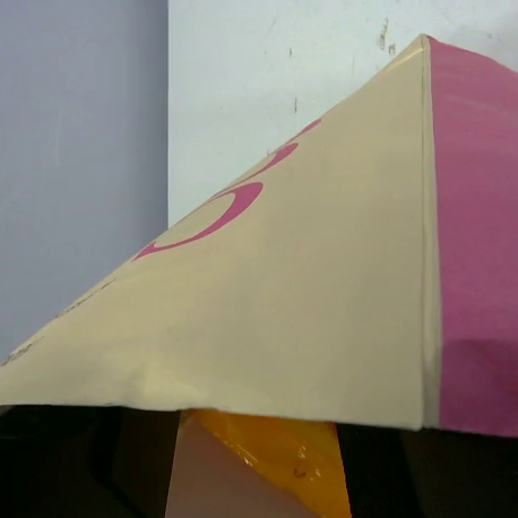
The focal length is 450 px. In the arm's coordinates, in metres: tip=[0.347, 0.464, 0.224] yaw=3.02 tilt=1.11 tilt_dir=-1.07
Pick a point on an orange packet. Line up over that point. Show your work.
Orange packet: pixel (284, 452)
Where the gripper would land: (497, 294)
Offset right in the picture ≈ -0.028 m
Offset up in the picture ≈ -0.064 m
Picture right, in the arm's axes = (cos(yaw), sin(yaw)) = (cos(3.02), sin(3.02)) = (-0.993, 0.121)
Picture up, in the arm's axes = (-sin(yaw), cos(yaw)) = (-0.121, -0.993)
Move = offset right * picture right + offset up * picture up = -0.028 * (-0.993, 0.121) + (-0.064) * (-0.121, -0.993) = (0.036, 0.060) m
Goal = tip + move = (0.347, 0.464) + (0.036, 0.060) = (0.383, 0.524) m
Length of the move = sqrt(0.036^2 + 0.060^2) = 0.070 m
Lined up to begin with (within 0.02 m)? 0.070 >= 0.02, so no
